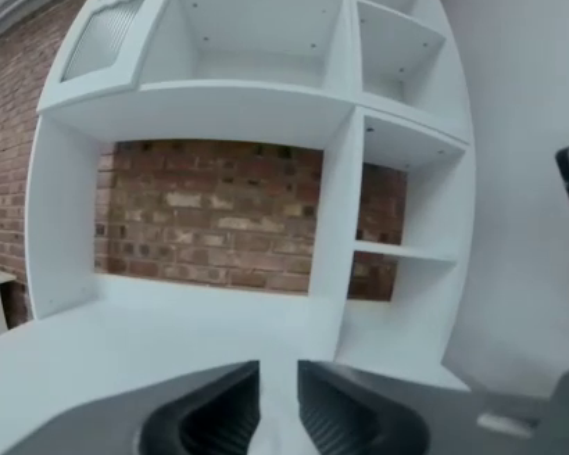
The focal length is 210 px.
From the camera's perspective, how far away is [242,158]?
64.7 centimetres

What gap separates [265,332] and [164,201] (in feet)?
1.68

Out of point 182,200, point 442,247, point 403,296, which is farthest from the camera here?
point 182,200

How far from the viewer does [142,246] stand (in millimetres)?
609

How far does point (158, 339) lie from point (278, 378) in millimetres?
282

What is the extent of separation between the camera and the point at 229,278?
64.0 centimetres

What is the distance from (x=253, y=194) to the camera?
651mm

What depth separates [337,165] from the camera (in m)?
0.45

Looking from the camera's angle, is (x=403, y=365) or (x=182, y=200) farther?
(x=182, y=200)

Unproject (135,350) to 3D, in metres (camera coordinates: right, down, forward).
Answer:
(-0.307, 0.246, 0.323)

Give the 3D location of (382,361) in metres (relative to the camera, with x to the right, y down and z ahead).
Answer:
(0.229, 0.296, 0.397)

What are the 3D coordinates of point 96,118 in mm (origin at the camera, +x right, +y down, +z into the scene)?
(-450, -288, 384)

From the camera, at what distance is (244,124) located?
0.48m

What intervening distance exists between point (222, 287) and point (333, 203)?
1.418ft

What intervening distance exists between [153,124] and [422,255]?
677 mm

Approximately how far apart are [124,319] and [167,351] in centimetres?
19.4

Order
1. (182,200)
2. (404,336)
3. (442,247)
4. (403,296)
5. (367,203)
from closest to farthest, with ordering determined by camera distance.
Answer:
1. (442,247)
2. (404,336)
3. (403,296)
4. (182,200)
5. (367,203)

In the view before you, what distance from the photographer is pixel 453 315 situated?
380 millimetres

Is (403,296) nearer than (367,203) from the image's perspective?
Yes

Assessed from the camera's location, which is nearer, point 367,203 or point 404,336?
point 404,336

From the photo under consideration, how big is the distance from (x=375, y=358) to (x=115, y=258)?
848 millimetres

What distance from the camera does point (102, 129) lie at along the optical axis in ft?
1.46

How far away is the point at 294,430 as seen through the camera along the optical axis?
0.22 metres
